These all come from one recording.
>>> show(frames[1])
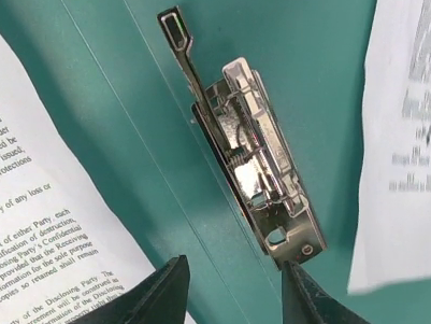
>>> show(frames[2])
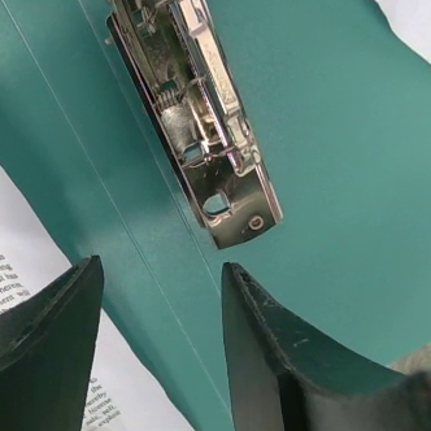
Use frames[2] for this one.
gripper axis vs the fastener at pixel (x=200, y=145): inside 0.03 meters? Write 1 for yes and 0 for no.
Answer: 1
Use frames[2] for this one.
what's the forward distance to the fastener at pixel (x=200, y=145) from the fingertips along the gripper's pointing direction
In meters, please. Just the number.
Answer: 0.046
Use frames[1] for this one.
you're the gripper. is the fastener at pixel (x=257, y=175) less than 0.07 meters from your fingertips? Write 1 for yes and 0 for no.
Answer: 1
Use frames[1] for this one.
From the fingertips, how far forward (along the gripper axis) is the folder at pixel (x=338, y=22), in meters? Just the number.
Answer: 0.100
